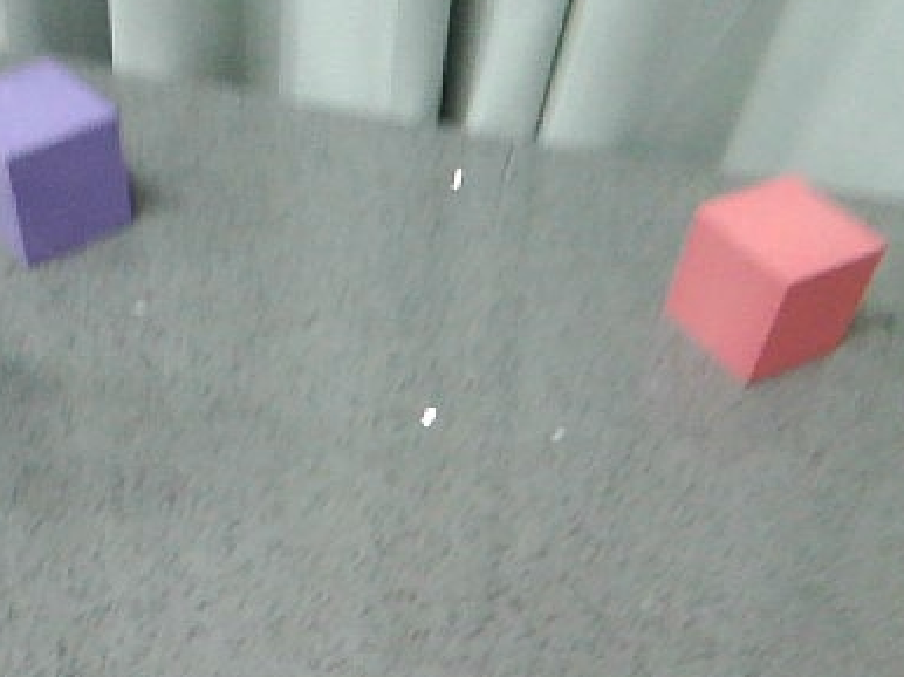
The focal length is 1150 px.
After a pan to centre the purple cube at column 33, row 137 that stops halfway, on which side of centre does the purple cube at column 33, row 137 remain, right or left?
left
If the purple cube at column 33, row 137 drifted to the right in the image and the red cube at column 776, row 265 didn't move, would the two get closer horizontally?
yes
Using the usual image convention with the origin at the top-left corner, which has a smaller row index: the red cube at column 776, row 265 or the purple cube at column 33, row 137?
the purple cube
Which vertical edge of the picture, left or right, is furthest from the red cube at column 776, row 265?
left
